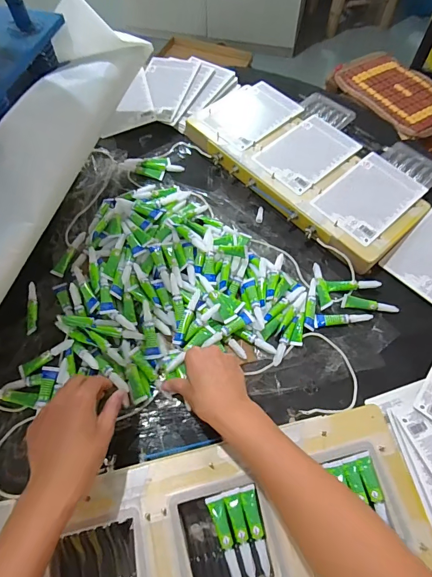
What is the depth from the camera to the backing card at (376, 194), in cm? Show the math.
Opposite edges: (336, 226), (399, 168)
True size parallel to the image plane ≈ 14.0 cm
Size in pixels = √((399 − 336)² + (226 − 168)²) = 86 px
Focal length ≈ 370 px
Depth = focal length × true size / size in pixels = 370 × 14.0 / 86 = 60.2 cm
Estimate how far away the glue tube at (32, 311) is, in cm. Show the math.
Opposite edges: (32, 281), (32, 333)
True size parallel to the image plane ≈ 7.6 cm
Size in pixels = 333 − 281 = 52 px
Depth = focal length × true size / size in pixels = 370 × 7.6 / 52 = 54.1 cm
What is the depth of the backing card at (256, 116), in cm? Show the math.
Opposite edges: (219, 145), (289, 98)
True size parallel to the image plane ≈ 15.8 cm
Size in pixels = √((289 − 219)² + (145 − 98)²) = 84 px
Depth = focal length × true size / size in pixels = 370 × 15.8 / 84 = 69.6 cm
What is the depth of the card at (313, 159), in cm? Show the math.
Opposite edges: (274, 179), (338, 129)
True size parallel to the image plane ≈ 14.2 cm
Size in pixels = √((338 − 274)² + (179 − 129)²) = 81 px
Depth = focal length × true size / size in pixels = 370 × 14.2 / 81 = 64.9 cm
